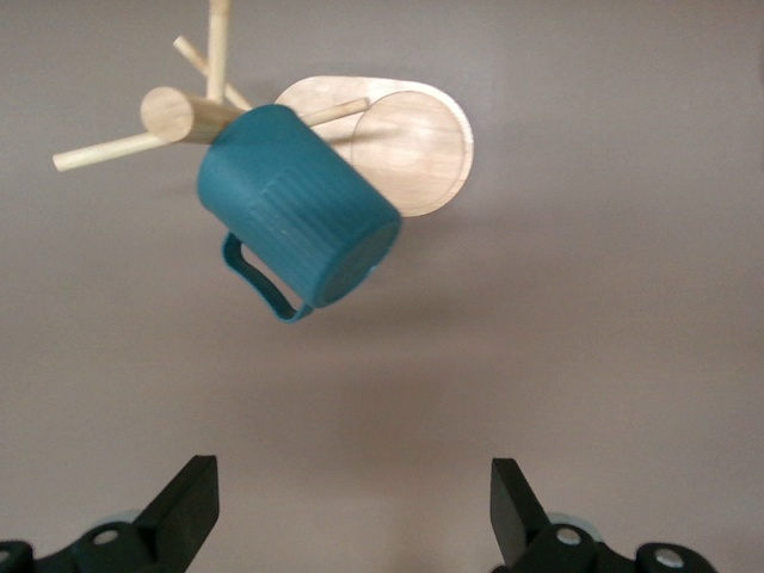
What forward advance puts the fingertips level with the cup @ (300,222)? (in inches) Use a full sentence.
Measured along the approach axis, the fingertips are short of the cup @ (300,222) by 3.2 inches.
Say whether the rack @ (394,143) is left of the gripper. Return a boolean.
false
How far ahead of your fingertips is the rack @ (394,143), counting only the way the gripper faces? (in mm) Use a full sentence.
The forward distance from the fingertips along the gripper's axis to the rack @ (394,143) is 342 millimeters.
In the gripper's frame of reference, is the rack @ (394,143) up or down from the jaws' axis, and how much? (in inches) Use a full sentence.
In the end effector's frame, the vertical correction needed to align with the rack @ (394,143) is 7.5 inches up.
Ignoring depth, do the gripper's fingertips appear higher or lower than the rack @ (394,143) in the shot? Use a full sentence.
In the shot, the gripper's fingertips appear lower than the rack @ (394,143).
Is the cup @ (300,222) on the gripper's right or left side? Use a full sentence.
Relative to the gripper, the cup @ (300,222) is on the left.
